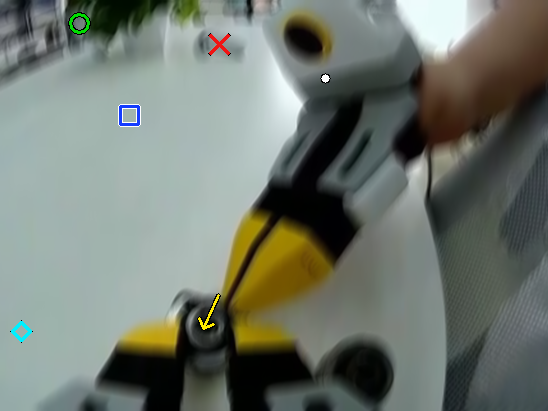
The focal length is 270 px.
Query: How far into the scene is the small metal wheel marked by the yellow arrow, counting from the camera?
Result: 0.117 m.
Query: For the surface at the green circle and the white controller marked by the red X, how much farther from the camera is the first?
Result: 0.132 m.
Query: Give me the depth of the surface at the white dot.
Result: 0.132 m.
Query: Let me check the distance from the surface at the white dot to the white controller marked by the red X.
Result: 0.564 m.
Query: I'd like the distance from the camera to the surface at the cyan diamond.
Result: 0.099 m.
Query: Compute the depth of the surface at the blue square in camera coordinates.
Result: 0.307 m.
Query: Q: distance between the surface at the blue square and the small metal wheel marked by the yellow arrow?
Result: 0.305 m.
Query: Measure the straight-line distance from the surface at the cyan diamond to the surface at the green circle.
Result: 1.190 m.
